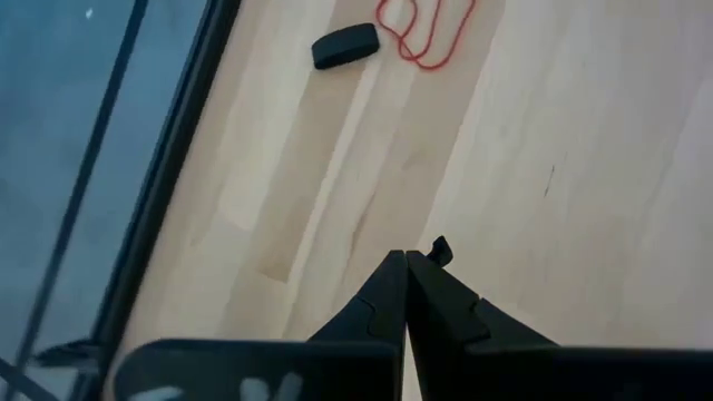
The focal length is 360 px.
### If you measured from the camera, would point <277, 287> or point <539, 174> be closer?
Point <539, 174> is in front.

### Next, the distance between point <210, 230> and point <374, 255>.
approx 159 mm

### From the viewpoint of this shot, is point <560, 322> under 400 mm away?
Yes.

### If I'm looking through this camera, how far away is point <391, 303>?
71 mm or so.

